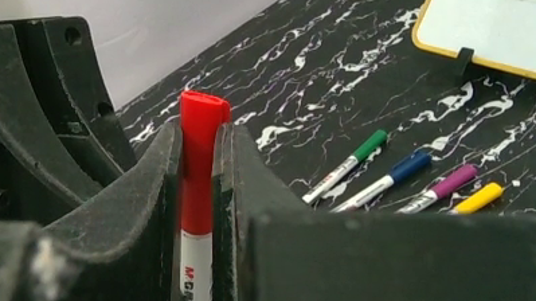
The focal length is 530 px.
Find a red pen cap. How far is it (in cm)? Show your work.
Location: (203, 112)
Edges: (204, 94), (204, 234)
Apparent span = 234 - 94 = 140 px
Actual span ≈ 4.1 cm
Depth = focal length * actual span / apparent span = 530 * 4.1 / 140 = 15.5 cm
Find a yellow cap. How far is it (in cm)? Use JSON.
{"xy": [493, 190], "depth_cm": 42.8}
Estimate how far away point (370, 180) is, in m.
0.498
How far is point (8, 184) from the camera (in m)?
0.186
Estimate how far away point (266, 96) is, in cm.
67.1
